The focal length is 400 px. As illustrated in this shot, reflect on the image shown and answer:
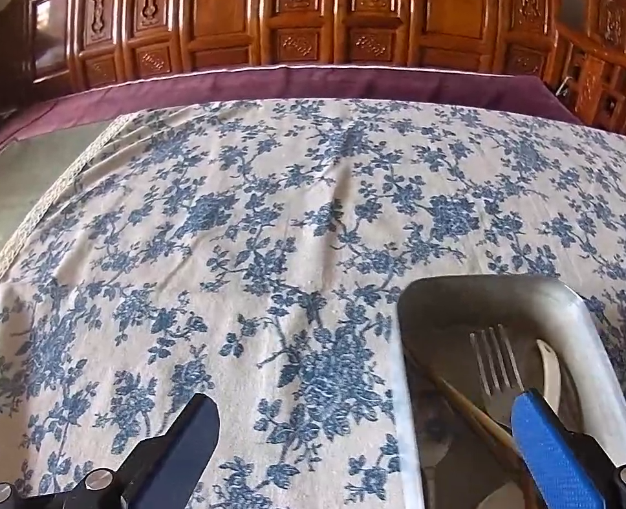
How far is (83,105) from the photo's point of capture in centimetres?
105.1

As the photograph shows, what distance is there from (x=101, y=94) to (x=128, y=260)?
1077mm

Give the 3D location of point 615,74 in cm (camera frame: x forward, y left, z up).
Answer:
(66.3, -68.6, 45.1)

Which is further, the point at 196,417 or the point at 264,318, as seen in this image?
the point at 264,318

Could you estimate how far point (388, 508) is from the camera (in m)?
0.18

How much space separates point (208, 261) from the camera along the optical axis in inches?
12.91

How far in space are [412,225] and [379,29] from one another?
962 mm

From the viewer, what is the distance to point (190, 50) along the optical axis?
1134 mm

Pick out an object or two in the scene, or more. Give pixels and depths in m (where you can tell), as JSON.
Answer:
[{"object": "white spoon", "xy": [549, 372], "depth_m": 0.209}, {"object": "metal tray", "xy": [592, 369], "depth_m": 0.186}, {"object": "counter", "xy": [251, 210], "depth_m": 0.376}, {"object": "metal fork", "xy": [497, 365]}]

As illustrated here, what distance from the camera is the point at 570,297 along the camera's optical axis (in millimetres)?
212

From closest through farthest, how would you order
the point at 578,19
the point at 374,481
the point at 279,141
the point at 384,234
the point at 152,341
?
the point at 374,481
the point at 152,341
the point at 384,234
the point at 279,141
the point at 578,19

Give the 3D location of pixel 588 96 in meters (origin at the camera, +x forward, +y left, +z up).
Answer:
(0.798, -0.698, 0.436)

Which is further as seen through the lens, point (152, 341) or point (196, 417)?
point (152, 341)

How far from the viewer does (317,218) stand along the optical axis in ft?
1.18

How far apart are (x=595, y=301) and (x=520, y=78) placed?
1.02m

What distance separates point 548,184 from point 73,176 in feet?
1.97

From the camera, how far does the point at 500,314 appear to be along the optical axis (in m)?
0.24

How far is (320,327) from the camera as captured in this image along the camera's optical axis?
0.897 feet
